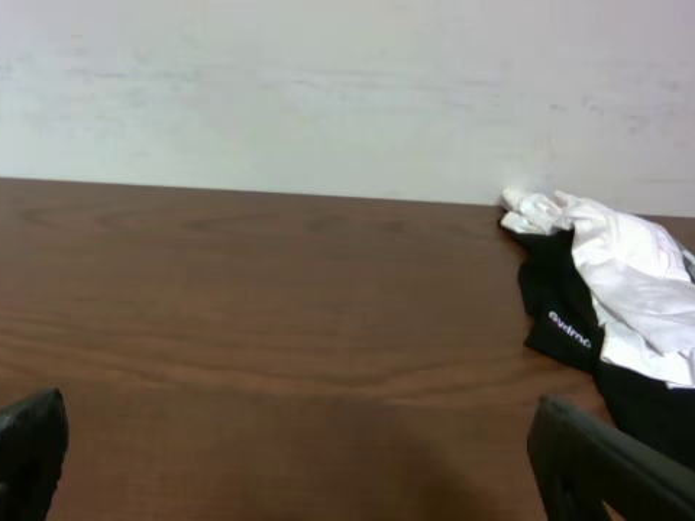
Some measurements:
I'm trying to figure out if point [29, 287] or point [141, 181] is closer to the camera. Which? The nearer one is point [29, 287].
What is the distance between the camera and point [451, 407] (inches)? Its depth is about 12.8 inches.
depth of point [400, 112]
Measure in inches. About 22.3 inches.
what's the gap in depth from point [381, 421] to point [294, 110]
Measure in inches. 9.9 inches behind.
